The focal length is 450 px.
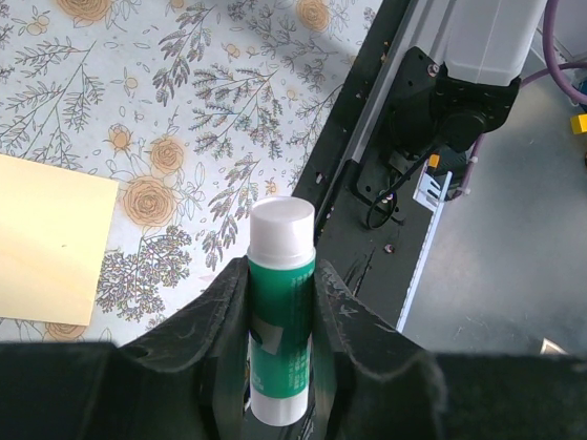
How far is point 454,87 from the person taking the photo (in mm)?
361

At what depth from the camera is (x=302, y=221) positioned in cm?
11.9

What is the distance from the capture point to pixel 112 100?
35.2 centimetres

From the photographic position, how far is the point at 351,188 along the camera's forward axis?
45.0 centimetres

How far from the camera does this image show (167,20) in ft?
1.25

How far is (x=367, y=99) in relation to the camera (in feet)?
1.60

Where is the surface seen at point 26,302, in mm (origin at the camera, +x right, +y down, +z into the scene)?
(-184, 57, 307)

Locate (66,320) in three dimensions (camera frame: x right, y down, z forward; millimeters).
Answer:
(-161, 72, 318)

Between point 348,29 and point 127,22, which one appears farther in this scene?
point 348,29

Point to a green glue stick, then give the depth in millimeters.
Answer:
(281, 323), 130 millimeters

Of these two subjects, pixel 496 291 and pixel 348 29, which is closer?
pixel 348 29

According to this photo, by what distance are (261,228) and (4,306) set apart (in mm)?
267

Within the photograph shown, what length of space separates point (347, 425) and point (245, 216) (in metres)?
0.33

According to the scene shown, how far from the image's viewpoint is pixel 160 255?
0.36 metres

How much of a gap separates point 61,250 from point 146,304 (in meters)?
0.07

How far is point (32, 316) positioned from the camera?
12.12 inches

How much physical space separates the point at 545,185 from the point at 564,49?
23.2cm

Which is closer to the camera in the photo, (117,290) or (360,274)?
(117,290)
